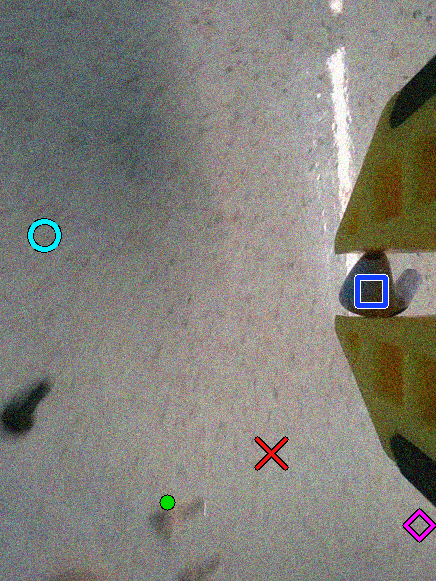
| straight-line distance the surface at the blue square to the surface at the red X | 16.9 centimeters |
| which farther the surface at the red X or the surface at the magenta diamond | the surface at the magenta diamond |
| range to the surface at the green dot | 22.0 centimeters |
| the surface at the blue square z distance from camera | 8.7 centimeters |
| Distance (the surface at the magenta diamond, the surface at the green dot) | 20.5 centimeters |
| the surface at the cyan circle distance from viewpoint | 15.4 centimeters |
